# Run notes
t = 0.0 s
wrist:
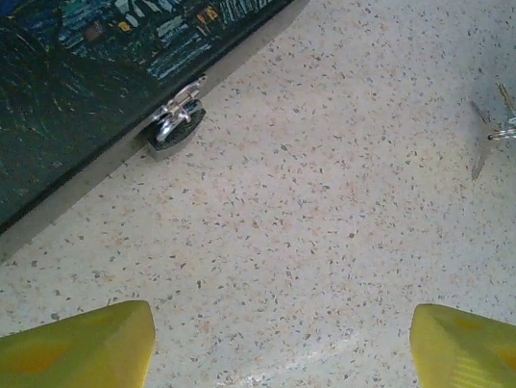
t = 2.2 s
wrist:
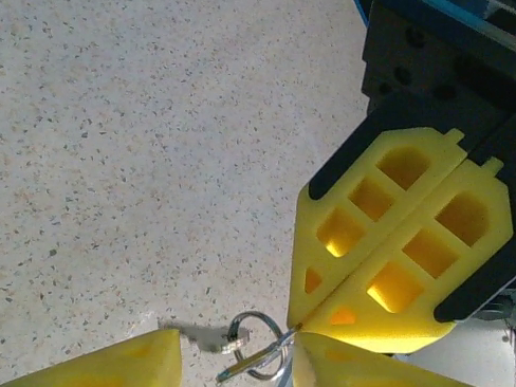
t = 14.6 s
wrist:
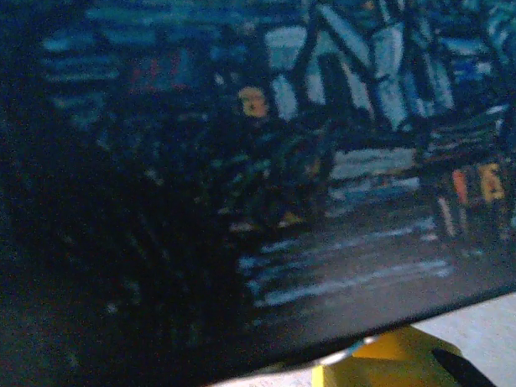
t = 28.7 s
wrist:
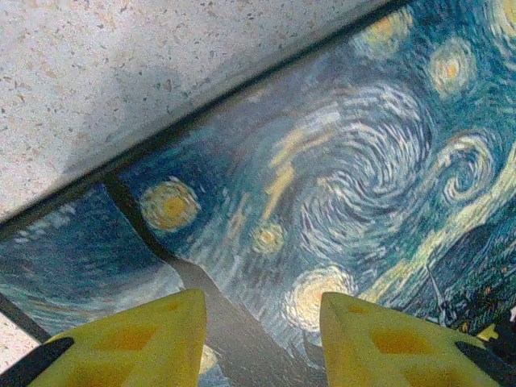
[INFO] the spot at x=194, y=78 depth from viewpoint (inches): 6.7
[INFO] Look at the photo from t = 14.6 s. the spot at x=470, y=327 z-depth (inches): 11.9
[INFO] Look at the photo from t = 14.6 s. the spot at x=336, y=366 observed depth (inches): 2.3
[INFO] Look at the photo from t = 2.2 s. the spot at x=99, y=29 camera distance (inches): 10.1
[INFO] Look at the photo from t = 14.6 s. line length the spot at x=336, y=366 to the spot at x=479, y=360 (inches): 14.1
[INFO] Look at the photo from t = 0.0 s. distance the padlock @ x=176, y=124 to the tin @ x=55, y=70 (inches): 2.0
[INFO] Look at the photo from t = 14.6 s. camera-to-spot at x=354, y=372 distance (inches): 2.3
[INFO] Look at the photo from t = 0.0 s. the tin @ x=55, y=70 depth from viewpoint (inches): 4.8
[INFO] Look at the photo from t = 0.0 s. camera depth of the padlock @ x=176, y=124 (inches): 6.4
